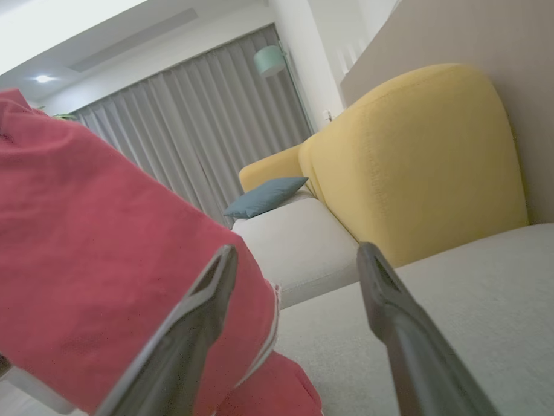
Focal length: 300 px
what depth is point (x=276, y=16) at
Estimated at 322.1 centimeters.
I'm trying to tell which is farther from the camera, point (x=147, y=110) or point (x=336, y=144).
That's point (x=147, y=110).
How far away from the viewer does point (x=467, y=164) sit?
54.9 centimeters, roughly.
How far back from the lens is point (x=524, y=256)?
The camera is 37.4 centimeters from point (x=524, y=256).
Determine whether point (x=513, y=326) is positioned farther from the camera than point (x=316, y=345). Yes or no?
No.
If you measured straight from point (x=316, y=345) to point (x=276, y=16) with a ruler, what would you get?
It's about 359.1 centimeters.
